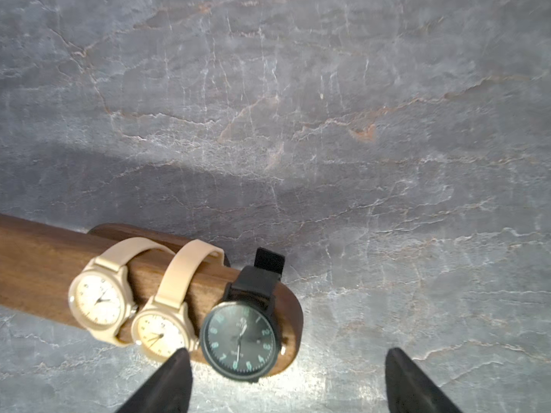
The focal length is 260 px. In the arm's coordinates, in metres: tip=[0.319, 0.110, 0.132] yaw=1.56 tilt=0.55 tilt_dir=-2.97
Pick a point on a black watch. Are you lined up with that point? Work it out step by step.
Black watch: at (240, 341)
Spot straight below the gripper: (294, 332)
Gap right in the picture ≈ -0.026 m
Gap up in the picture ≈ -0.004 m
Picture right, in the arm's axes = (cos(yaw), sin(yaw)) = (cos(1.56), sin(1.56)) = (0.011, 1.000)
Picture up, in the arm's axes = (-sin(yaw), cos(yaw)) = (-1.000, 0.011)
Move = gap right × picture right + gap up × picture up = -0.026 × (0.011, 1.000) + (-0.004) × (-1.000, 0.011) = (0.004, -0.026) m
Goal = tip + move = (0.319, 0.110) + (0.004, -0.026) = (0.323, 0.084) m
Distance to move = √(0.004² + (-0.026)²) = 0.026 m
Lined up (within 0.02 m)? 0.026 ≥ 0.02, so no
